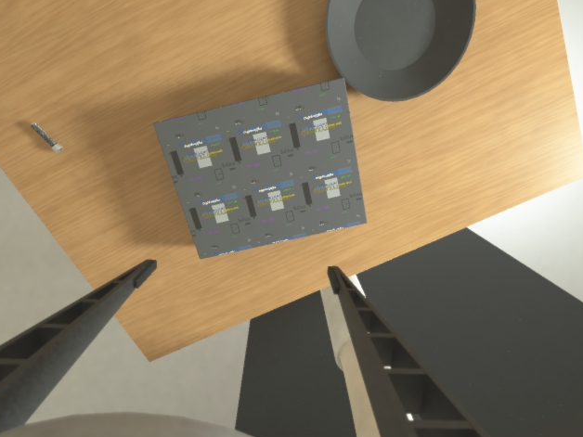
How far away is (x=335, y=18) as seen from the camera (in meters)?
0.398

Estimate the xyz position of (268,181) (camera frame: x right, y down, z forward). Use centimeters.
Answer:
(-2.9, -4.7, 42.7)

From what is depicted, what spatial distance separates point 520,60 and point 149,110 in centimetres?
48.9

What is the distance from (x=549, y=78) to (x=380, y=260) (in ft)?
1.087

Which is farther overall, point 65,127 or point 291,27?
point 65,127

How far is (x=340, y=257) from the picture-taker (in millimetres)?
518

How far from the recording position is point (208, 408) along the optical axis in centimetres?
172.0

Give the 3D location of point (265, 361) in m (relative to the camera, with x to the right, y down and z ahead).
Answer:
(-0.070, 0.392, 0.912)

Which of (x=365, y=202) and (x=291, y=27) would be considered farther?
(x=365, y=202)

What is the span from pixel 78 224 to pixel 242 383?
1.977 feet

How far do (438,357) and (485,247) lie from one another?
0.400 meters

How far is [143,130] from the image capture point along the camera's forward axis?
44.9cm

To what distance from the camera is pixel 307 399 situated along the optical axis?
2.416 ft

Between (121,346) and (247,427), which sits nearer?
(247,427)

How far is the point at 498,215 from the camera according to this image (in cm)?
143.3

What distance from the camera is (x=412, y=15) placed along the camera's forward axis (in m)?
0.412

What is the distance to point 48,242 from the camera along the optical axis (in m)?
1.406

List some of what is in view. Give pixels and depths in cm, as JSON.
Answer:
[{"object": "box", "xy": [265, 169], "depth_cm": 42.2}, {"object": "bolt", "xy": [47, 138], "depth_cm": 43.9}, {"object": "plate", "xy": [397, 42], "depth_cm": 42.1}]
